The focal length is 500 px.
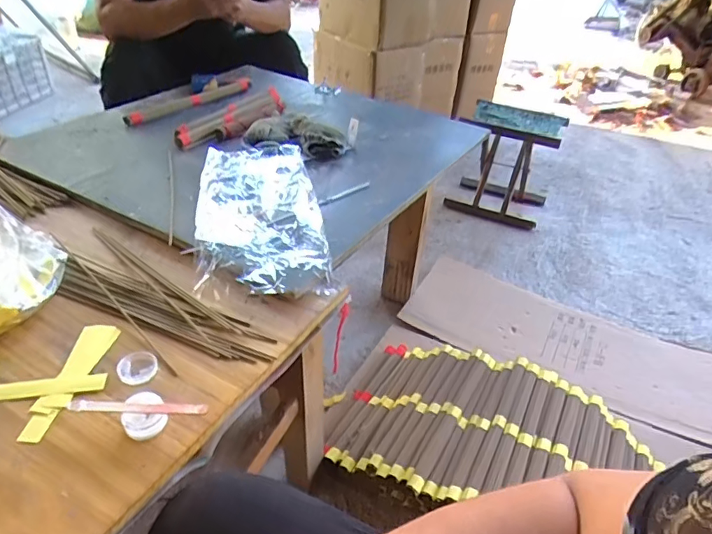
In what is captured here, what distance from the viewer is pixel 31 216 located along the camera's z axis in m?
0.728

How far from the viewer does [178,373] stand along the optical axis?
20.14 inches

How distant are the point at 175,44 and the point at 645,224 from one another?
1.540m

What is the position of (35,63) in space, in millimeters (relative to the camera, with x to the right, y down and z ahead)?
(-1490, -948, 2316)

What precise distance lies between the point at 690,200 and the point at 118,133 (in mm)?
1865

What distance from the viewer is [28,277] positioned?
0.577m

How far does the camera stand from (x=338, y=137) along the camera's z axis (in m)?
0.920

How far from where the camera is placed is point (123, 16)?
129.2cm

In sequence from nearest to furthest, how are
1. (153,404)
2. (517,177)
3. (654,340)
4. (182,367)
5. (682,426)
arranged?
(153,404)
(182,367)
(682,426)
(654,340)
(517,177)

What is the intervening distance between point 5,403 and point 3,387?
1.9 cm

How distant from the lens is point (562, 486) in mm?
293

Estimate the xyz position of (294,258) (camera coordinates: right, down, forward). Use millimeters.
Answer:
(-80, -11, 645)

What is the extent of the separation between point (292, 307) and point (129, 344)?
7.23 inches

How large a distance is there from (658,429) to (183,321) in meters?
0.937

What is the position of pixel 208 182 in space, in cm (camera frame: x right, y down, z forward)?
(-22.8, -13.1, 76.7)

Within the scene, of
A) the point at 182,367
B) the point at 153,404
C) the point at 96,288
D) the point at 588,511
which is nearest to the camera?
the point at 588,511

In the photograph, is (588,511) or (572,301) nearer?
(588,511)

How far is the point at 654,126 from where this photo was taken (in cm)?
244.8

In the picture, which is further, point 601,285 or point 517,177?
point 517,177

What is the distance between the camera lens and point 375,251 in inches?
55.24

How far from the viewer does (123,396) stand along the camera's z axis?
1.581 feet

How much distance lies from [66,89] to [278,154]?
7.091 feet

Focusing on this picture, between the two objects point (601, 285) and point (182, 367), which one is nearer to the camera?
point (182, 367)
